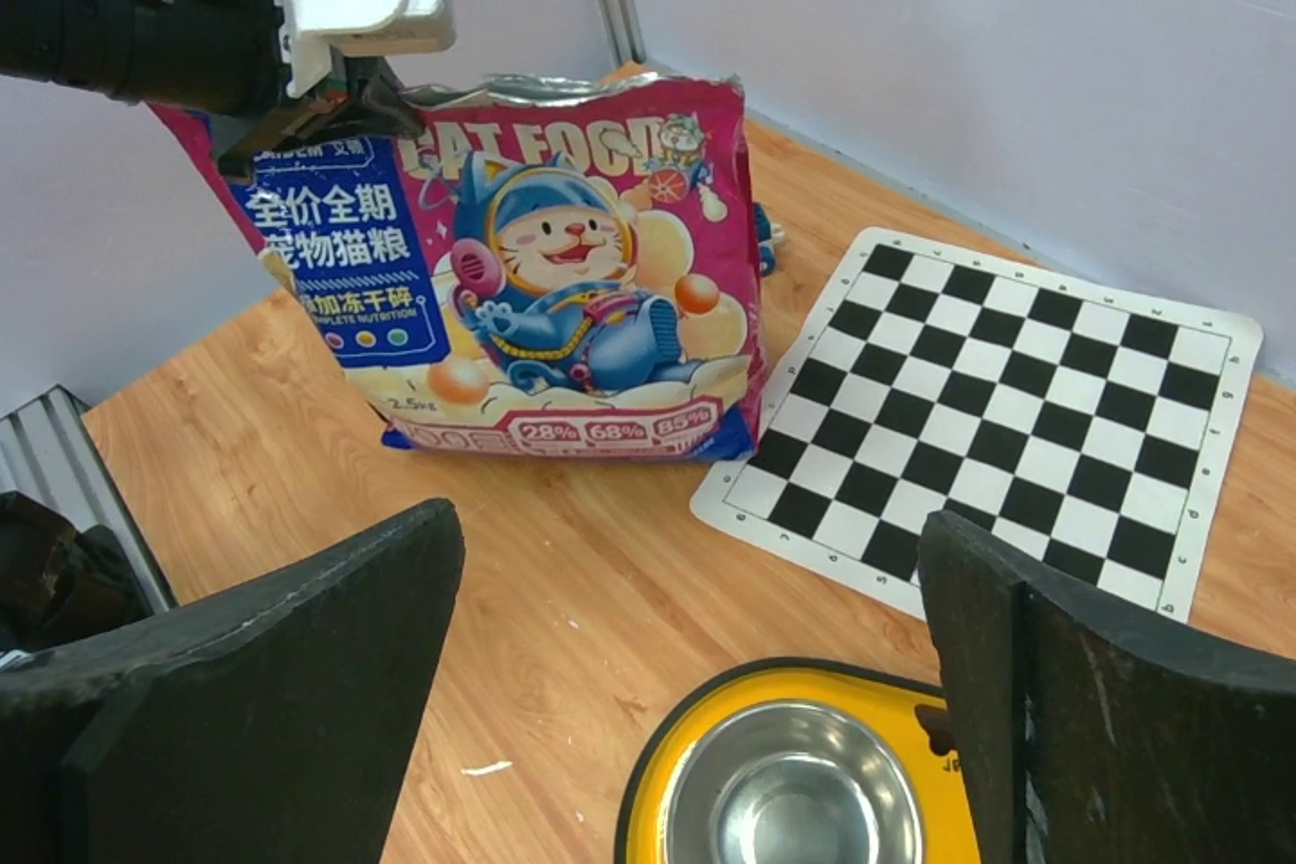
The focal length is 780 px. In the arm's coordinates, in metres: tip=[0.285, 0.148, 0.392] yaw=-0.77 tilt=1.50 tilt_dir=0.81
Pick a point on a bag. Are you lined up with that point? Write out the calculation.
Bag: pixel (510, 256)
Going straight down, the gripper lands at: (780, 830)
Offset right in the image ~ -0.130 m
Offset up in the image ~ 0.262 m
Image right, in the arm's axes = (cos(yaw), sin(yaw)) = (cos(-0.77), sin(-0.77)) = (0.718, -0.696)
Image up, in the arm's axes = (-sin(yaw), cos(yaw)) = (0.696, 0.718)
Move = offset right * image right + offset up * image up = -0.130 * (0.718, -0.696) + 0.262 * (0.696, 0.718) = (0.089, 0.279) m
Goal = tip + move = (0.285, 0.148) + (0.089, 0.279) = (0.374, 0.427) m
Length of the move = sqrt(0.089**2 + 0.279**2) = 0.293 m
Lined up (within 0.02 m)? 0.293 >= 0.02, so no
